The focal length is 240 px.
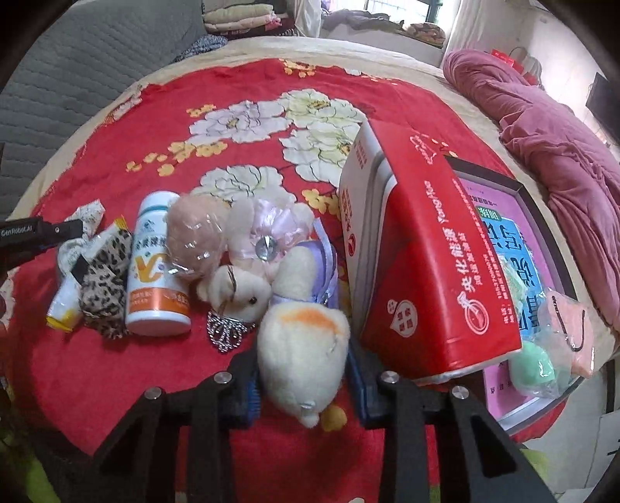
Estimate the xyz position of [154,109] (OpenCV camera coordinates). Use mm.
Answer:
(-322, -338, 334)

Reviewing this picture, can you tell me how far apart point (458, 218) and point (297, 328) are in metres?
0.10

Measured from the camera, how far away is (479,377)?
0.386ft

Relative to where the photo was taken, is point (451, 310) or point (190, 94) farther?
point (190, 94)

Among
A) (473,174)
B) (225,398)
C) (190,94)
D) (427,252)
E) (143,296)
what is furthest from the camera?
(190,94)

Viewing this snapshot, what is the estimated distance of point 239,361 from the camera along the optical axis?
0.294 ft

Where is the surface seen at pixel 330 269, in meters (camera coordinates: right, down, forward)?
(0.012, -0.001, 0.123)

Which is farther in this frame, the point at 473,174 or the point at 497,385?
the point at 473,174

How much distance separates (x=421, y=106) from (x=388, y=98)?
8.1 centimetres

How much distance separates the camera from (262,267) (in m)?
0.15

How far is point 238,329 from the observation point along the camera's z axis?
0.475ft

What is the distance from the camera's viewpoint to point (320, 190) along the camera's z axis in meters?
0.22

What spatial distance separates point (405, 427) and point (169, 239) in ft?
0.49

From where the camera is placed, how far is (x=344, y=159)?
0.25 metres

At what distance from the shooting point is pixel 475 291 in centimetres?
8.8

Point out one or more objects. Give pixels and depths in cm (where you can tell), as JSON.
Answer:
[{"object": "leopard-print cloth", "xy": [105, 279], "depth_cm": 11.5}, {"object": "wrapped pink plush", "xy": [194, 240], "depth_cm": 12.6}, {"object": "cream plush bear", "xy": [240, 286], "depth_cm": 14.0}, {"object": "pink quilt", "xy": [562, 136]}, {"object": "open tray", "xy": [543, 240]}, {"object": "cream plush toy", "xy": [302, 348], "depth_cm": 7.6}]

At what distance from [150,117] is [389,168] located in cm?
47.0

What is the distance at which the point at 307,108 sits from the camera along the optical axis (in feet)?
1.06
